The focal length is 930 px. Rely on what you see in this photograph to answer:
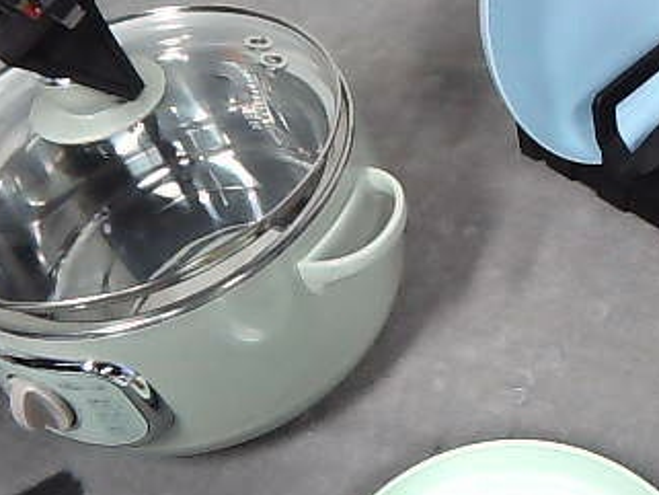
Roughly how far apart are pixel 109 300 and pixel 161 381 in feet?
0.169

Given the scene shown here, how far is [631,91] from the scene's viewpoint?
55.6cm

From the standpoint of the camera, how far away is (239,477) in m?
0.532

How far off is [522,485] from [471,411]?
6.2 cm

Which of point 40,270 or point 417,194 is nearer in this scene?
point 40,270

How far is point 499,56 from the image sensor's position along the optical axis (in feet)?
1.758

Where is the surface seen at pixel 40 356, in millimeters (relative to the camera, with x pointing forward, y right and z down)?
(469, -140, 53)

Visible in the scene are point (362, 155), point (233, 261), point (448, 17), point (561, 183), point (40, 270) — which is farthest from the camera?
point (448, 17)

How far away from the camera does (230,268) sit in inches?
17.59

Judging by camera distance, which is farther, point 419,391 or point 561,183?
point 561,183

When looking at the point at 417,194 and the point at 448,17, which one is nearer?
the point at 417,194

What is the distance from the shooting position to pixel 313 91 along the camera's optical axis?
531 millimetres

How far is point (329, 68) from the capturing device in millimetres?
523

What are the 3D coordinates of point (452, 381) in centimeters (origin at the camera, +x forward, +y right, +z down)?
(53.4, 7.1, 7.8)

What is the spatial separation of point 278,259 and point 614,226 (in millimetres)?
240

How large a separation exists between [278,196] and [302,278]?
0.147 m

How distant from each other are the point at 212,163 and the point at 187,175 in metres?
0.019

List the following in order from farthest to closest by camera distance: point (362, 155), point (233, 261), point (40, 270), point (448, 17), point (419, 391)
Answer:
point (448, 17)
point (40, 270)
point (419, 391)
point (362, 155)
point (233, 261)

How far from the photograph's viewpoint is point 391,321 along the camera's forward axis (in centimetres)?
57.4

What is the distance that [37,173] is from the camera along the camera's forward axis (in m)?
0.581

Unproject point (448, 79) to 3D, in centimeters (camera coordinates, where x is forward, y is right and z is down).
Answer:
(71.2, 9.1, -12.9)

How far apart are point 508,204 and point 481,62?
0.154 m

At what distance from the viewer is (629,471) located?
1.537ft
